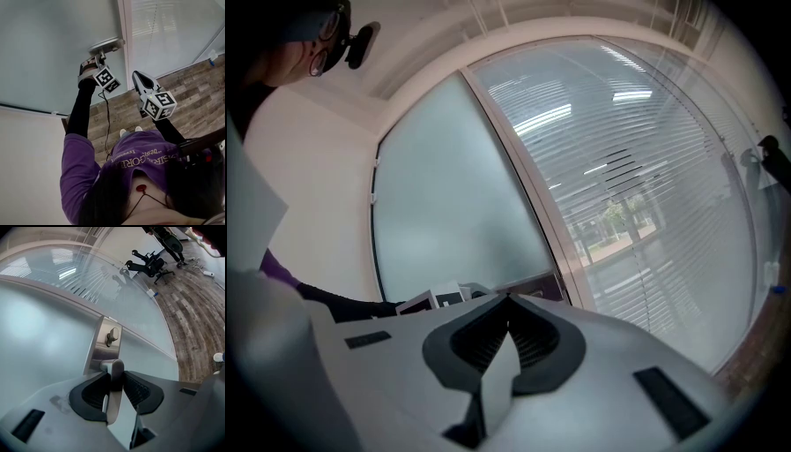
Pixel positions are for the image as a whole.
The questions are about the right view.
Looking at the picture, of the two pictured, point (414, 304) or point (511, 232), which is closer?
point (414, 304)

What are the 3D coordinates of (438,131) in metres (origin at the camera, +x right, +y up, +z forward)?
(-0.358, 0.484, 0.548)

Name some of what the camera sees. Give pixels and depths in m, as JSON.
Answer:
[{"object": "frosted door", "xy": [456, 203], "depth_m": 0.455}]

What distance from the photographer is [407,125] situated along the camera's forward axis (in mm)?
679

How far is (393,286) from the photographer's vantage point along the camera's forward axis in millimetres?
530

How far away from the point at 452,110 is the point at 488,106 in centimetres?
26.1

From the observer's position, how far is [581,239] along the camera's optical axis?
326 mm

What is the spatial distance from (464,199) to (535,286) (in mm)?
354

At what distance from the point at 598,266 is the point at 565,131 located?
16.69 inches

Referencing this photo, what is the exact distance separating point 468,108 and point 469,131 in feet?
0.595

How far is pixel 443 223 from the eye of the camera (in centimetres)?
46.1

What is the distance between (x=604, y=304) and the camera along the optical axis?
0.292 meters

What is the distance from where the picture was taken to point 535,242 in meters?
0.371

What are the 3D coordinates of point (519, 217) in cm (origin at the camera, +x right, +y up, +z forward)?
(3.4, 2.8, 39.1)

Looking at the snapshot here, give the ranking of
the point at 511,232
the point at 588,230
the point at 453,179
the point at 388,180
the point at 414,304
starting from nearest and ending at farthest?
the point at 414,304
the point at 588,230
the point at 511,232
the point at 453,179
the point at 388,180

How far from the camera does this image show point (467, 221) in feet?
1.430

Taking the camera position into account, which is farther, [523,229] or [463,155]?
[463,155]

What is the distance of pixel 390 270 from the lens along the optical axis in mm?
546
